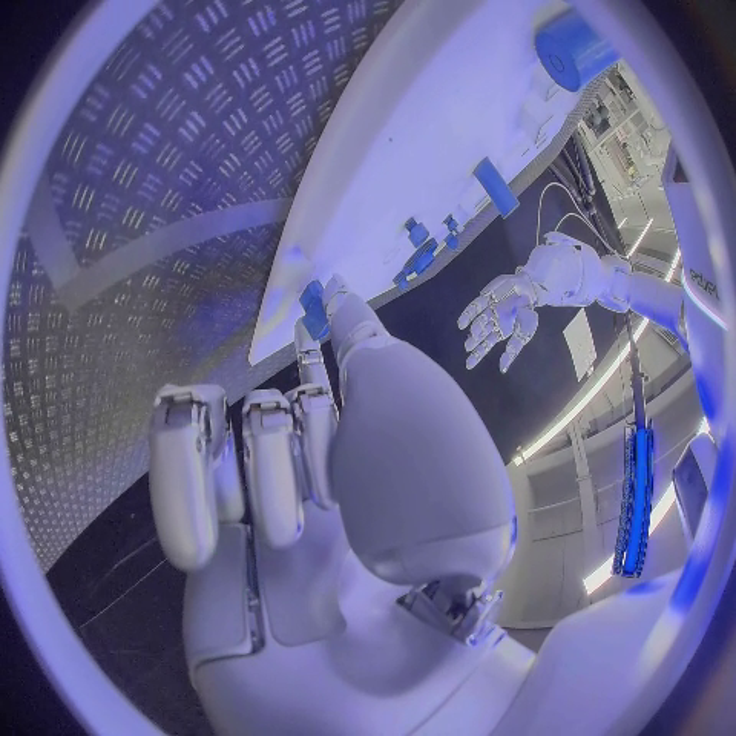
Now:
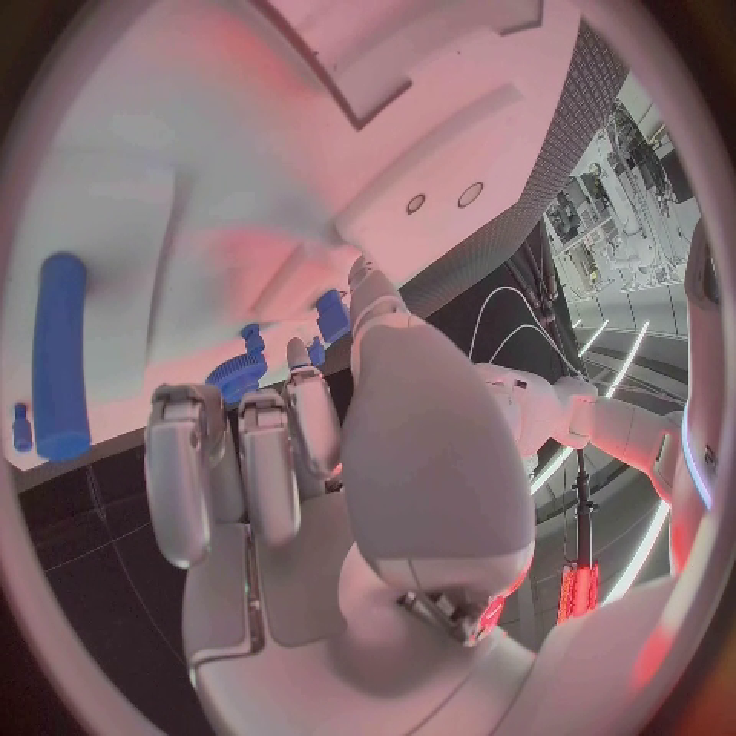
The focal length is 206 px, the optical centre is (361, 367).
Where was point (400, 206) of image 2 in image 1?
[519, 155]
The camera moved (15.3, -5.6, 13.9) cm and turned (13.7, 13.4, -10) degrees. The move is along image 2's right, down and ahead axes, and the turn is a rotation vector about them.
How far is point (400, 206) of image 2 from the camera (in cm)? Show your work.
Same point in image 1: (519, 155)
Lens distortion: too large to triangulate
Depth ≈ 9.8 cm
